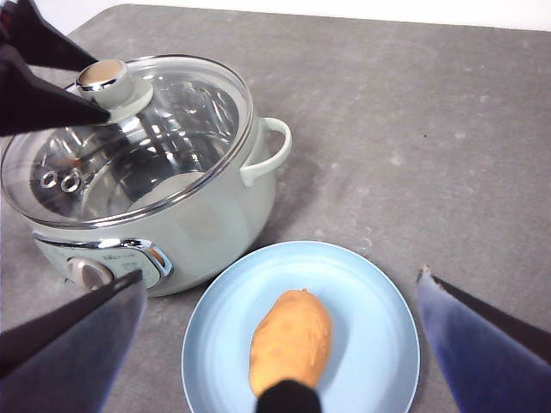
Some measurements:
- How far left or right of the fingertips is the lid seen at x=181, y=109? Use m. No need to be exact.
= left: 0.11
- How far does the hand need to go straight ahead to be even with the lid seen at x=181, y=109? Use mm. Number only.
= 332
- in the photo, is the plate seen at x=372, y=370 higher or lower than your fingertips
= lower
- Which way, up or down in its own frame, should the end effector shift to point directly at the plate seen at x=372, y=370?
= down
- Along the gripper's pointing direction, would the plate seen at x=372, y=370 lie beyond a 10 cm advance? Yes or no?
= yes
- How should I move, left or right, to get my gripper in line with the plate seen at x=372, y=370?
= right
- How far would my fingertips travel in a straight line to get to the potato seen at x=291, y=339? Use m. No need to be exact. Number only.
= 0.18
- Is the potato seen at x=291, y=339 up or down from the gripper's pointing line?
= down
